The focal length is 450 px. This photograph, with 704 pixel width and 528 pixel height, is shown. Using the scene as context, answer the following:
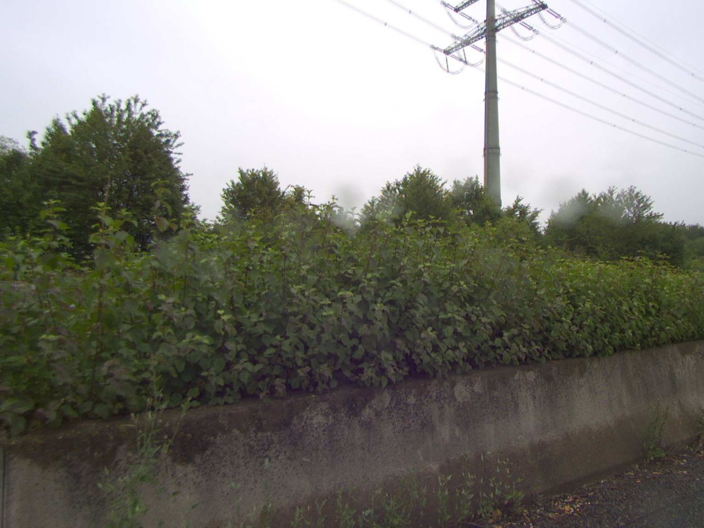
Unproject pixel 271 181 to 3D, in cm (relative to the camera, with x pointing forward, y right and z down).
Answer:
(3342, -592, -586)

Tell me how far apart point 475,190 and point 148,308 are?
143 feet

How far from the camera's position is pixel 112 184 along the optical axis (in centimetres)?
2459

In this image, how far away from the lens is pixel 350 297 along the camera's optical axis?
2661 millimetres

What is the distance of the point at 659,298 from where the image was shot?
4.12m

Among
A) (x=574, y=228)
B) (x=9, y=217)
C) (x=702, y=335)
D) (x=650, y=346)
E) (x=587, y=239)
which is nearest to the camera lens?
(x=650, y=346)

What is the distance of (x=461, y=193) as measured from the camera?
4402cm

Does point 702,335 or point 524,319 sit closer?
point 524,319

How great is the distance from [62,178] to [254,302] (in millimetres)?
28864

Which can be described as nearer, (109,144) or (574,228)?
(109,144)

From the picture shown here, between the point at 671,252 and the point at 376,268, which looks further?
the point at 671,252

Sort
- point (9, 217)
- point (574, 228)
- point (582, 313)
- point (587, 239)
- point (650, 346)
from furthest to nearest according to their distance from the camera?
point (574, 228) → point (587, 239) → point (9, 217) → point (650, 346) → point (582, 313)

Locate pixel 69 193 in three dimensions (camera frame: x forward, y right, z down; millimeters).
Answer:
(24117, -14838, -3535)

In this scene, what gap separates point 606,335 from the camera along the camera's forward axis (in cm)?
356

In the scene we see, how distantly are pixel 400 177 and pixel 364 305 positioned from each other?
37.0 metres

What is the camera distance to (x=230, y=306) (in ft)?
9.06

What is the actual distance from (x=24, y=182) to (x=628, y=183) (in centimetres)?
4557

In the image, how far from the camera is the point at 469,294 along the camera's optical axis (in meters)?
3.19

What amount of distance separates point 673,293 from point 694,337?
1.88 feet

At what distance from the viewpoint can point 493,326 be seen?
143 inches

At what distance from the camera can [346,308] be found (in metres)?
2.67

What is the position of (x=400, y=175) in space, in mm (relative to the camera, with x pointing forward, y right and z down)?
(39771, 4278, -7531)

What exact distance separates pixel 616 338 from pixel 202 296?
10.5 feet
